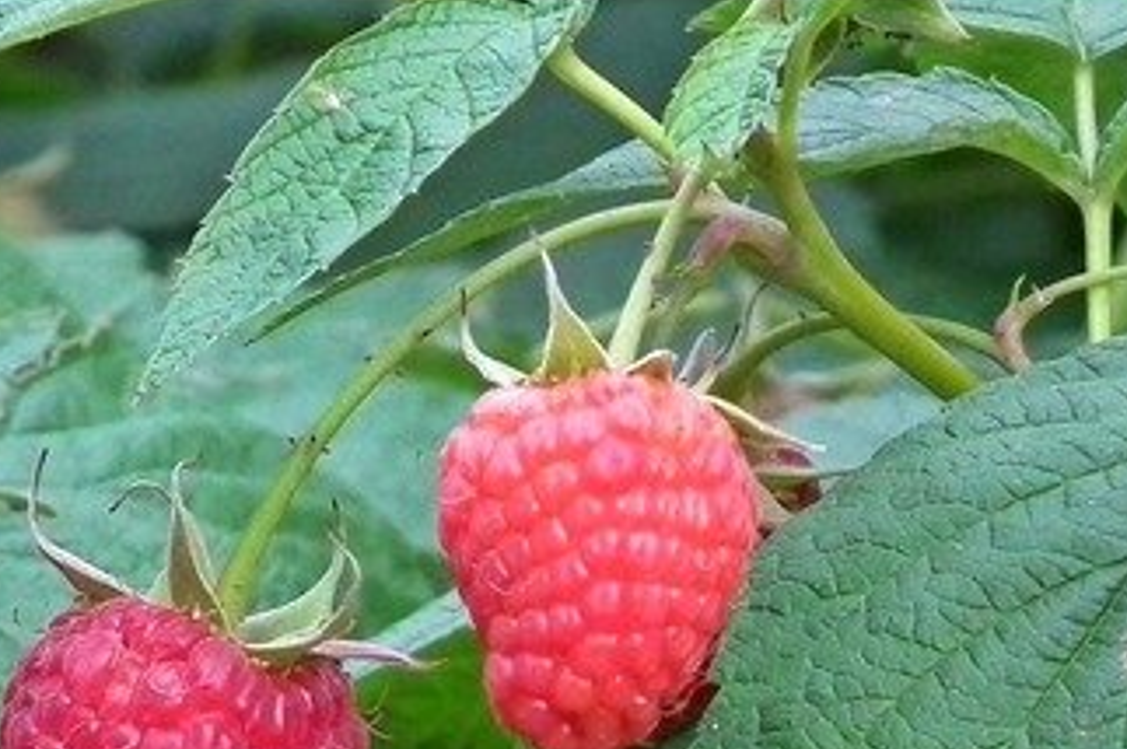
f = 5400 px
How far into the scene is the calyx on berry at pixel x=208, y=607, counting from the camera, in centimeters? 33.1 centimeters
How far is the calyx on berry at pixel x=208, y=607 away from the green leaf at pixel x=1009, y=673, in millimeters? 49 millimeters
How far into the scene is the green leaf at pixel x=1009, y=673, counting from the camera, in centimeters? 32.2 centimeters
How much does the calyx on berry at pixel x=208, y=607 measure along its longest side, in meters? 0.025 meters
